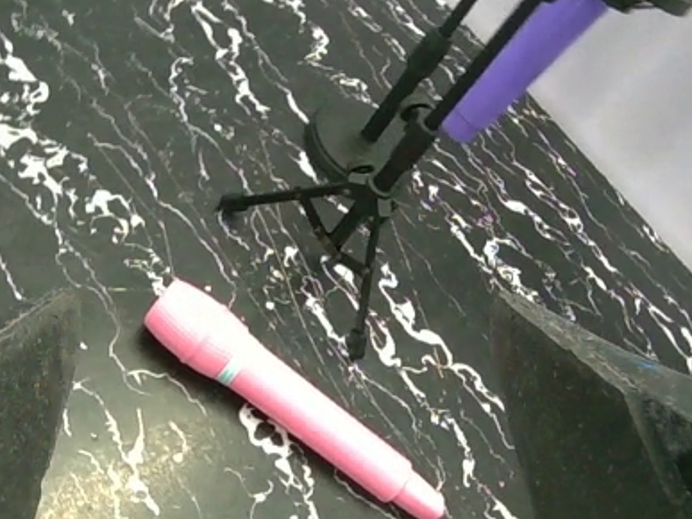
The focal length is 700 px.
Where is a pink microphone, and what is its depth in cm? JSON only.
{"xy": [292, 405], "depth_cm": 45.3}
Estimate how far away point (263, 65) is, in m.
0.69
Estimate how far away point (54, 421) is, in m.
0.14
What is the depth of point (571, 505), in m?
0.11
